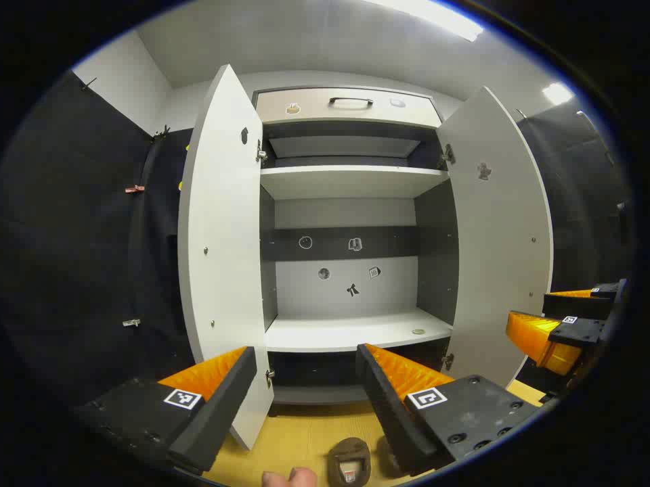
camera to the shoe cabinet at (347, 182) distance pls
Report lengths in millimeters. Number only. 560
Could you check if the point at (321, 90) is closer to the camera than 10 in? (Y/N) N
